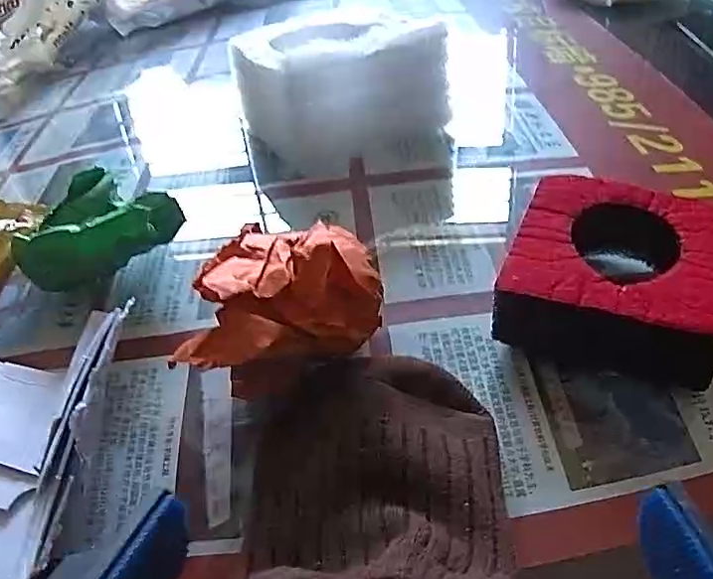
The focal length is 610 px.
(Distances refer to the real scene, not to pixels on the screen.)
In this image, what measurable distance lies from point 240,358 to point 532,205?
0.105 meters

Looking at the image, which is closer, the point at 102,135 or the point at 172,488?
the point at 172,488

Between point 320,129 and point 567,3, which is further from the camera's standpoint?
point 567,3

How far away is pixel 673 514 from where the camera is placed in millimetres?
89

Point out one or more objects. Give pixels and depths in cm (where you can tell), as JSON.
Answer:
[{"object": "green paper ball", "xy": [94, 234], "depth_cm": 19.8}, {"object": "red-topped black foam block", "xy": [623, 275]}, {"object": "orange paper ball", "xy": [293, 294], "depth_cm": 15.4}, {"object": "white foam block", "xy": [342, 76], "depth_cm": 24.5}]

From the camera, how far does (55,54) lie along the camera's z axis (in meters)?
0.453

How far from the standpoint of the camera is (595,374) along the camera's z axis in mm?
169

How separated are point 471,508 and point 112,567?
7.8cm

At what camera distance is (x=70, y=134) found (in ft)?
1.154

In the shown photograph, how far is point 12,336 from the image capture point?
0.702 feet

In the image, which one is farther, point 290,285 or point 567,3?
point 567,3

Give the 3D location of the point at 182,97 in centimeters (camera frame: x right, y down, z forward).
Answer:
(-11.2, -12.3, 36.7)

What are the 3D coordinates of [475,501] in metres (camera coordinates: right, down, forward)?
(0.026, 0.047, 0.128)

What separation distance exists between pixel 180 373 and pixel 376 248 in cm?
8.4

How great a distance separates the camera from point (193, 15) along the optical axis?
53.2 cm

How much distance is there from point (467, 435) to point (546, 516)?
1.14 inches

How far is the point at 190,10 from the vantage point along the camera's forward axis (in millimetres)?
512

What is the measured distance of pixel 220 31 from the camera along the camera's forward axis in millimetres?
469
